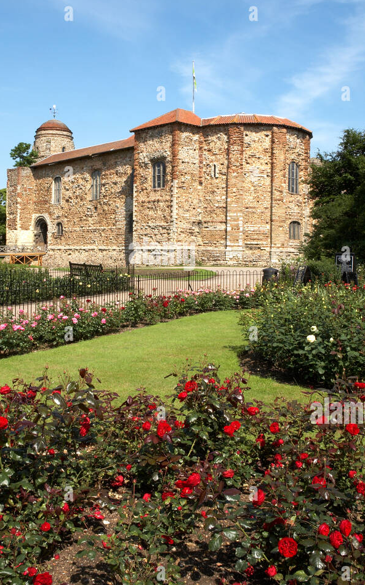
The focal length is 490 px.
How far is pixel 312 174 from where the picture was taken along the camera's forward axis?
24622 mm

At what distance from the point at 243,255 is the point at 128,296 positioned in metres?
16.3

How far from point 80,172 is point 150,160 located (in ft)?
33.5

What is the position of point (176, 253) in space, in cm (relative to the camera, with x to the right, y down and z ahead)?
(-34, -233, 2886)

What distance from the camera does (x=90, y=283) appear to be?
1411 centimetres

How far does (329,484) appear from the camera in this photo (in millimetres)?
2953

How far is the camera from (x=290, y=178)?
2989cm

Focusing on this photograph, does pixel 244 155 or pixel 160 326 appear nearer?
pixel 160 326

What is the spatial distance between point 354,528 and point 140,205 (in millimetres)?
29071

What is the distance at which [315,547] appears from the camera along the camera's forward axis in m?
2.44

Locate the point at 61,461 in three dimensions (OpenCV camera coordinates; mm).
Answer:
(-818, 1136, 3298)

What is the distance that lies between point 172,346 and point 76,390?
18.8ft

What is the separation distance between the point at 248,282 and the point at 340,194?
7419mm

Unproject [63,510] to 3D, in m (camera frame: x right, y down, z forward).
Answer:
(-0.71, 1.29, 2.91)

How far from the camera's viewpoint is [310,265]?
17251mm

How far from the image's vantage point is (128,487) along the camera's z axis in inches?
147

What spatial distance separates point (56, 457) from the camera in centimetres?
324

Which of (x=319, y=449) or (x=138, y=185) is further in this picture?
(x=138, y=185)

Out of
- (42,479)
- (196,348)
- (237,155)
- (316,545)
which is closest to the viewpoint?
(316,545)

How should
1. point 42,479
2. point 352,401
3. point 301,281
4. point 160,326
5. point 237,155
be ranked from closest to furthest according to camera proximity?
point 42,479 < point 352,401 < point 160,326 < point 301,281 < point 237,155

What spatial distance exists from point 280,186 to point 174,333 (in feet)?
68.5

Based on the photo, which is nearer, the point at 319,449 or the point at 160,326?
the point at 319,449

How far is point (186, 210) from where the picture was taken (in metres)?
29.1
